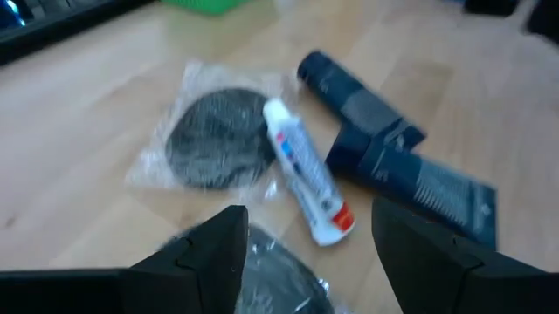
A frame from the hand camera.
To help a person at the camera spot the grey round packet at (217, 137), should I tell them it's left or right of the small white tube at (305, 171)?
left

Reading the image from its left edge, does the small white tube at (305, 171) come later than the grey round packet at (217, 137)?
yes

